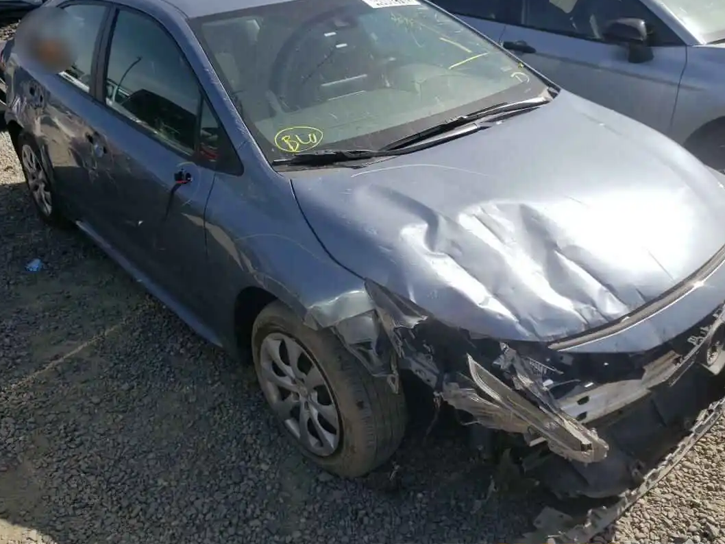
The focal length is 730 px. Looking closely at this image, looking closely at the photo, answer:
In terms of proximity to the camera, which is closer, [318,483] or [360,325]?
[360,325]

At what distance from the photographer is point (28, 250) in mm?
4755

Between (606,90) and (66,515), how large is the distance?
3.75 m

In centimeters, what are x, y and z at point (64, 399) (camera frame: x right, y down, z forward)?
(-136, 58, 338)

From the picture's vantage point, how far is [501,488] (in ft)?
8.17

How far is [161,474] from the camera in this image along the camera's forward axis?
2.93 meters

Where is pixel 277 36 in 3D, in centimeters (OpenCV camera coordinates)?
(-37, -103, 321)

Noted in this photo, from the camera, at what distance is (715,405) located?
264 centimetres

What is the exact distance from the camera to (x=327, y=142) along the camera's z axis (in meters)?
2.91

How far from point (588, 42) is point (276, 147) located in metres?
2.66

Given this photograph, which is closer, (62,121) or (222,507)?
(222,507)

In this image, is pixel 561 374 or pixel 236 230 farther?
pixel 236 230

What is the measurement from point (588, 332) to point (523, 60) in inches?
124

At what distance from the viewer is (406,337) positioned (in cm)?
229

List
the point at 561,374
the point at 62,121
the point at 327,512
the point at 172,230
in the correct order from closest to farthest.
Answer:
the point at 561,374
the point at 327,512
the point at 172,230
the point at 62,121

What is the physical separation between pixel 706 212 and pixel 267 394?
73.2 inches

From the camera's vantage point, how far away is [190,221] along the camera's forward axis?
120 inches

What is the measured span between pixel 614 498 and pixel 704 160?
2.60m

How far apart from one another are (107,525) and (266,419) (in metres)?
0.75

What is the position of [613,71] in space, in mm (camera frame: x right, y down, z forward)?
(1547, -1236, 4458)

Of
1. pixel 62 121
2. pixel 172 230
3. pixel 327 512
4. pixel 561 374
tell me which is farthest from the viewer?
pixel 62 121

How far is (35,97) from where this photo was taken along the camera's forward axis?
4322 mm

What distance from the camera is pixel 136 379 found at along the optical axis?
348 cm
